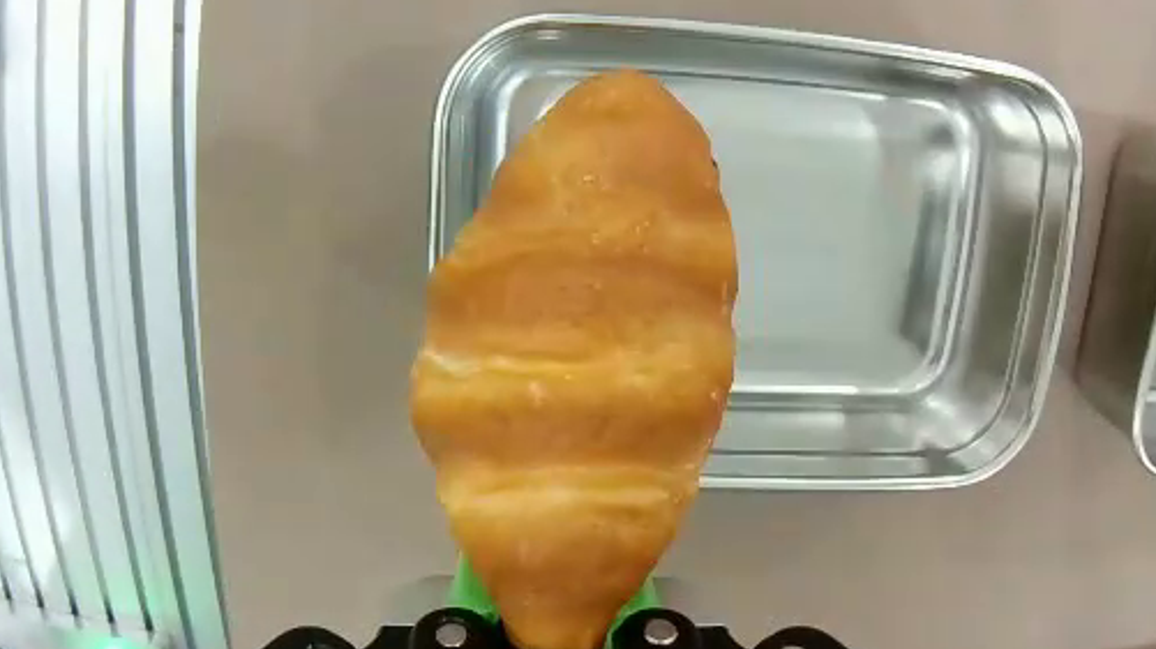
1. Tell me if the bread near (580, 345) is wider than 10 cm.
No
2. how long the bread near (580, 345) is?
The actual length of the bread near (580, 345) is close to 7.5 cm.
